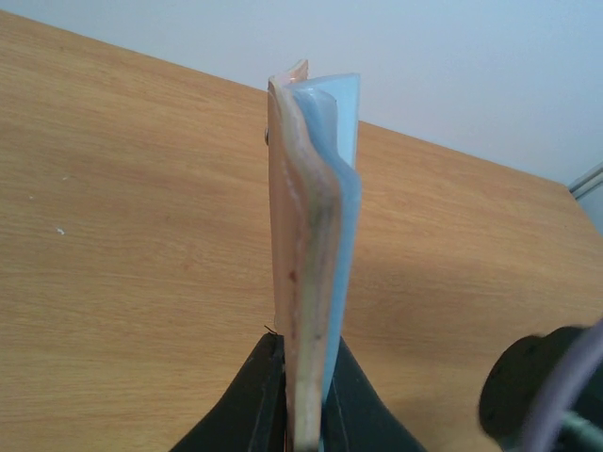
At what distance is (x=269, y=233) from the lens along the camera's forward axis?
1.329 feet

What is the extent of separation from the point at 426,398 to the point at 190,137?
0.386 m

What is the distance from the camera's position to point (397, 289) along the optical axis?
16.89 inches

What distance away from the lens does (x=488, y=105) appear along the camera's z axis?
635 mm

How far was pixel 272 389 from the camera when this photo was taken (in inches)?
2.71

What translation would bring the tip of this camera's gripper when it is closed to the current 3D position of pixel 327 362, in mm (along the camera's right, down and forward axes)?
(5, -9, -28)

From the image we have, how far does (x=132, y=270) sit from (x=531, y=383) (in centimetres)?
29.6

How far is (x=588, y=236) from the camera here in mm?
709

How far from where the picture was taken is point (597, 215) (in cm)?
78.6

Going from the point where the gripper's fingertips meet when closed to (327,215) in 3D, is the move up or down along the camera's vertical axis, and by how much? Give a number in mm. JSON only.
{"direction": "up", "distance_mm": 35}

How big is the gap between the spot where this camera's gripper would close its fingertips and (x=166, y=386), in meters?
0.227

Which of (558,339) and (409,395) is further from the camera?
(409,395)

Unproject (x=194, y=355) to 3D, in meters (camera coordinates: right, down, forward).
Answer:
(-0.085, 0.108, 0.299)

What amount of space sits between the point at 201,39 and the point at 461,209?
46.3cm

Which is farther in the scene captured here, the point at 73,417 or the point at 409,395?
the point at 409,395

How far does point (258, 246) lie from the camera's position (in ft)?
1.277

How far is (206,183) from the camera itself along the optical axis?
413 mm

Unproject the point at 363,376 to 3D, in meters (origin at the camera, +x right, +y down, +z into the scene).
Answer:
(0.012, 0.030, 0.071)

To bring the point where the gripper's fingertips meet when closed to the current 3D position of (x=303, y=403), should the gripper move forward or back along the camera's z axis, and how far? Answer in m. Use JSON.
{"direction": "back", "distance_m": 0.028}

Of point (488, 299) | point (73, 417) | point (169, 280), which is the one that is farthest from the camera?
point (488, 299)

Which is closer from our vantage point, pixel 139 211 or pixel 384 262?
pixel 139 211

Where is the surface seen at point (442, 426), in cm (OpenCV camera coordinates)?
(13.7, 19.3, 34.7)

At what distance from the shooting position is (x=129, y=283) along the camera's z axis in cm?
31.3

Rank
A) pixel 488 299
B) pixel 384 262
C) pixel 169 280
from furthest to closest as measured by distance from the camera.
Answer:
pixel 488 299, pixel 384 262, pixel 169 280

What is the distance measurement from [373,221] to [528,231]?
0.330 metres

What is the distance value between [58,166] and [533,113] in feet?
2.405

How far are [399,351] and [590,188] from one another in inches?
28.19
